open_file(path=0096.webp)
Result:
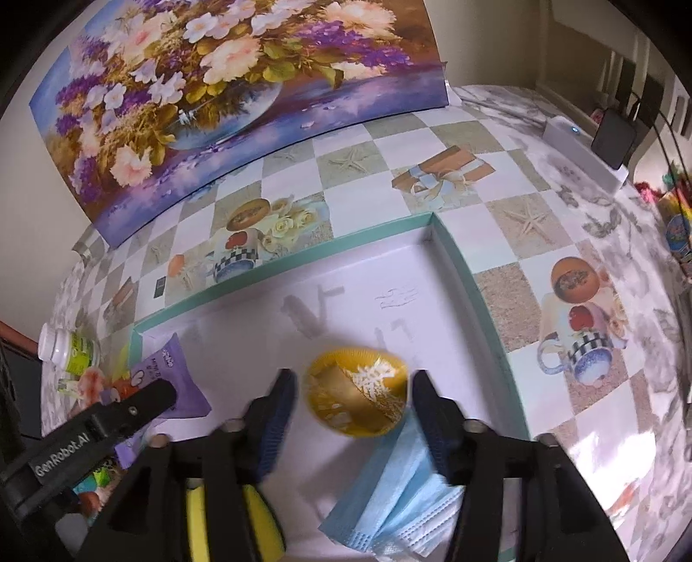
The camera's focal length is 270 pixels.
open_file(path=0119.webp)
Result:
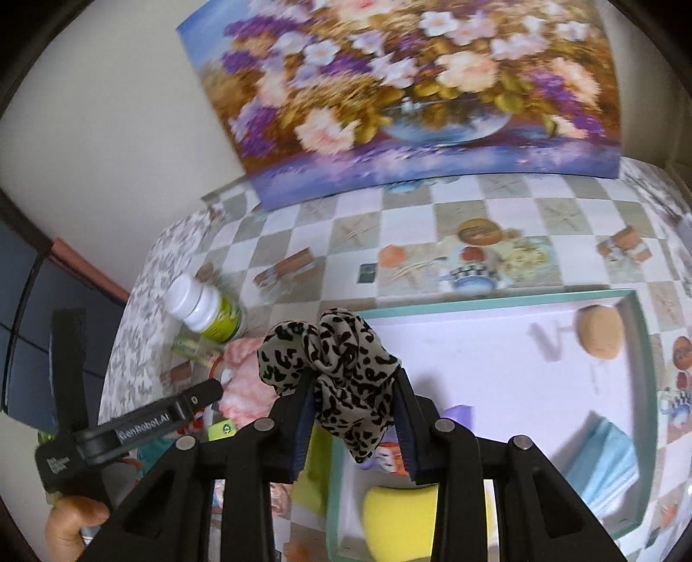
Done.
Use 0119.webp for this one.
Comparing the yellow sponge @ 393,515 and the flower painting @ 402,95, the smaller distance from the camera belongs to the yellow sponge.
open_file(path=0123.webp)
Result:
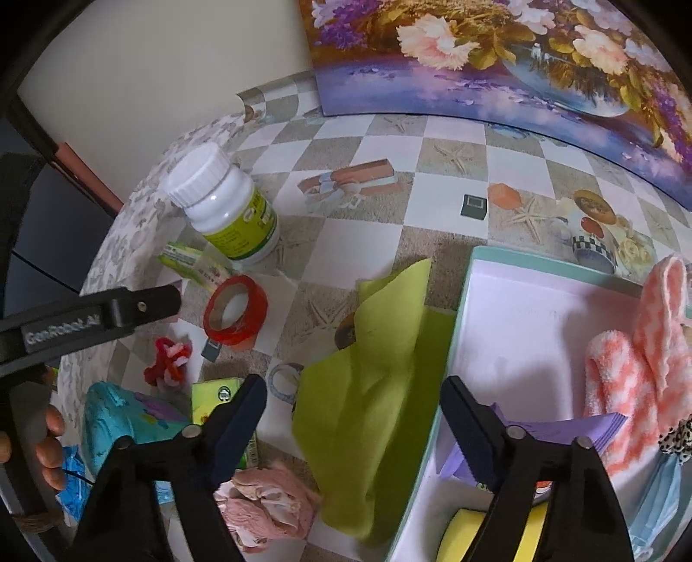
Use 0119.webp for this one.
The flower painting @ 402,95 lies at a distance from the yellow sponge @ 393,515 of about 42 centimetres.
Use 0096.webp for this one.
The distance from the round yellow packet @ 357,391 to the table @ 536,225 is 19 centimetres.
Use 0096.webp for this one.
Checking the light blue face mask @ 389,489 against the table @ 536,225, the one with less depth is the light blue face mask.
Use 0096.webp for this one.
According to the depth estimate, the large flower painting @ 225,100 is 22 centimetres from the camera.
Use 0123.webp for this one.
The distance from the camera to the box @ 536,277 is 14 centimetres.
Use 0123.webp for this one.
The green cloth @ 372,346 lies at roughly 14 centimetres from the camera.
